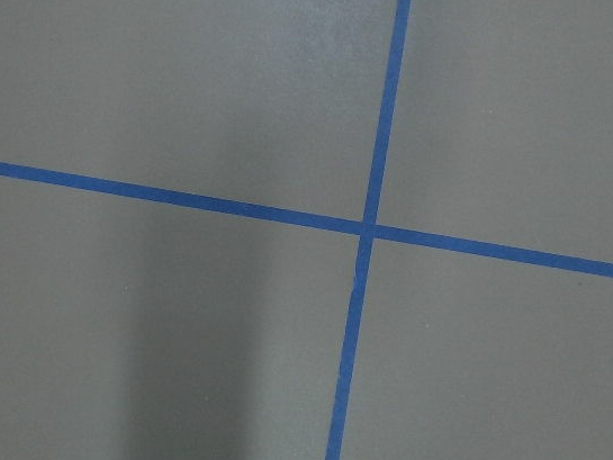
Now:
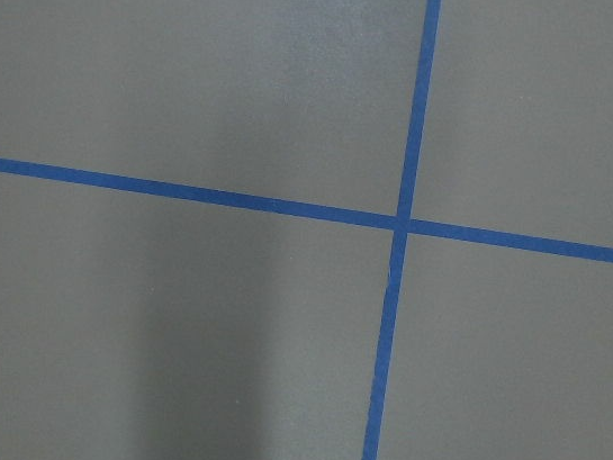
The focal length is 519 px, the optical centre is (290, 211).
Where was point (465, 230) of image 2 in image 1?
[428, 236]
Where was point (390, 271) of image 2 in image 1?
[356, 275]
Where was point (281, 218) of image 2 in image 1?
[252, 222]
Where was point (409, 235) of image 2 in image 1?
[375, 240]
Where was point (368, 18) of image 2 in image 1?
[339, 33]
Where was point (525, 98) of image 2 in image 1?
[487, 111]
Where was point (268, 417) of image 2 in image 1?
[236, 415]
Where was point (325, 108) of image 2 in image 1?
[296, 118]
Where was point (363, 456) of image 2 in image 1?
[327, 453]
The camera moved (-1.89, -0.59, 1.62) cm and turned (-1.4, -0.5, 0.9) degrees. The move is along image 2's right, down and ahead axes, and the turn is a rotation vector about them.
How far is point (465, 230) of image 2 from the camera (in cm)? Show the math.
Same point in image 1: (428, 236)
Lens distortion: small
Without the rotation = (428, 236) rotated by (1.4, 0.5, -0.9) degrees = (433, 221)
Shift in x = 433 − 465 = -32 px
Pixels from centre = 433 − 290 = 143 px
Depth = (focal length × move right − pixels from centre × move ahead) ÷ shift = (519 × (-1.89) − 143 × 1.62) ÷ (-32) = (-980.91 − 231.66) ÷ (-32) = -1212.57 ÷ (-32) = 37.9 cm
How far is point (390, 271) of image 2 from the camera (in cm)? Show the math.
Same point in image 1: (356, 275)
Lens distortion: small
Without the rotation = (356, 275) rotated by (1.4, 0.5, -0.9) degrees = (361, 261)
Shift in x = 361 − 390 = -29 px
Pixels from centre = 361 − 290 = 71 px
Depth = (focal length × move right − pixels from centre × move ahead) ÷ shift = (519 × (-1.89) − 71 × 1.62) ÷ (-29) = (-980.91 − 115.02) ÷ (-29) = -1095.93 ÷ (-29) = 37.8 cm
